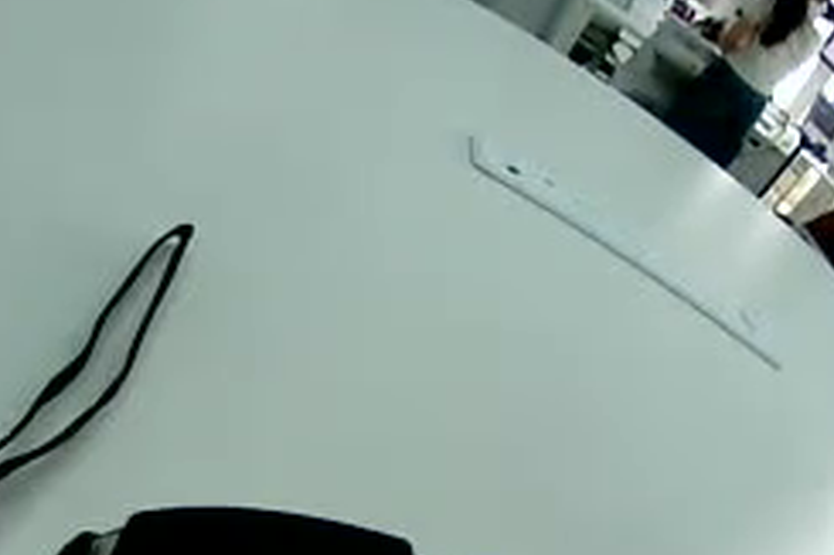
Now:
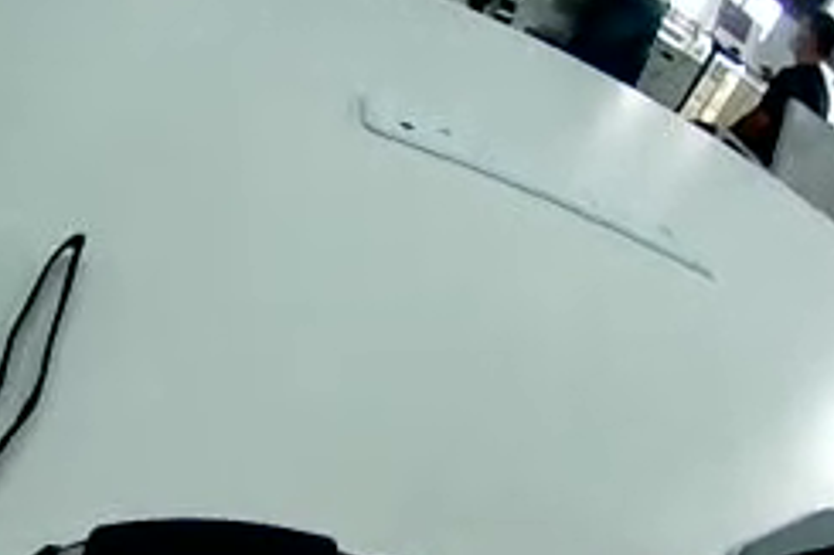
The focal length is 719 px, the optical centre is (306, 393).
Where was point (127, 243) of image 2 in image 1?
[227, 240]
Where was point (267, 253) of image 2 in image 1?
[361, 276]
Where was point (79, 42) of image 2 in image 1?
[195, 31]
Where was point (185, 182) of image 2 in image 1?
[287, 190]
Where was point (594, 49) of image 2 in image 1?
[687, 123]
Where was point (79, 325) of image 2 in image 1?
[176, 315]
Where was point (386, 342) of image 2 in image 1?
[467, 385]
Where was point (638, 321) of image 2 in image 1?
[705, 404]
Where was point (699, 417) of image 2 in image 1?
[752, 509]
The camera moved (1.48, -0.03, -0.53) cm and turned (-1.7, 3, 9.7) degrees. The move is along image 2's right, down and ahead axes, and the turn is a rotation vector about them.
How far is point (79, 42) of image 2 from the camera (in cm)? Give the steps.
Same point in image 1: (195, 31)
Lens distortion: too large to triangulate
Estimated depth ≈ 39.7 cm
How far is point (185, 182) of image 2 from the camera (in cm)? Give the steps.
Same point in image 1: (287, 190)
Lens distortion: too large to triangulate
Estimated depth ≈ 31.8 cm
